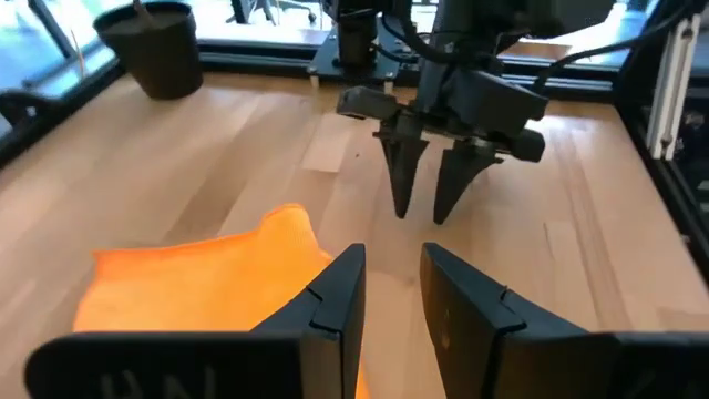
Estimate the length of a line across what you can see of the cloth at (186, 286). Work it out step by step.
Real span ≈ 20.8 cm
Opposite edges: (75, 315), (325, 252)
Span in the image = √((325 - 75)² + (315 - 252)²) = 258 px
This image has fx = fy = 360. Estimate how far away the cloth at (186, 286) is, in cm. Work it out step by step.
Distance from the camera = focal length · real span / span in the image = 360 · 20.8 / 258 = 29.0 cm
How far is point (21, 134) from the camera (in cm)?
43.1
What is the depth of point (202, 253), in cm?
32.4
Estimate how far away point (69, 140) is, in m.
0.446
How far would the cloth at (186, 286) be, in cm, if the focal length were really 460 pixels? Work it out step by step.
Distance from the camera = focal length · real span / span in the image = 460 · 20.8 / 258 = 37.1 cm
